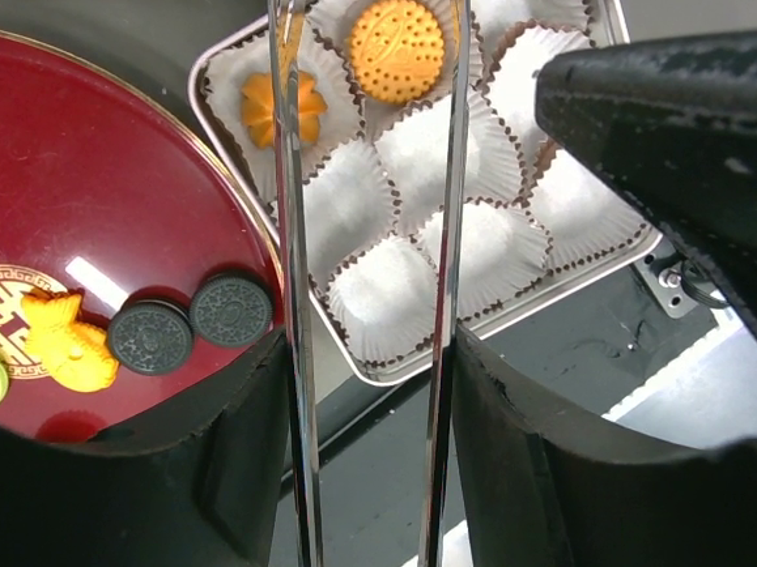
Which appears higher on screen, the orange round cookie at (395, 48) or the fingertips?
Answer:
The orange round cookie at (395, 48) is higher in the photo.
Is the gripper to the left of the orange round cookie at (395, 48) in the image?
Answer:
Yes
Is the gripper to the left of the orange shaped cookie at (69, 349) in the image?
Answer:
No
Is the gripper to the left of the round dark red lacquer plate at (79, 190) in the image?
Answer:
No
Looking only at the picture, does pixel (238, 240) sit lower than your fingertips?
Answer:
No.
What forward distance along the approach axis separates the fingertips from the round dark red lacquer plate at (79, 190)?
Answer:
Roughly 11.7 centimetres.
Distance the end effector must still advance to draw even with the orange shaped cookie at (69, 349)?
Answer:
About 6.1 centimetres along the axis.
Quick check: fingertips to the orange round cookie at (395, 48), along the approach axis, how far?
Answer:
Approx. 15.9 centimetres.
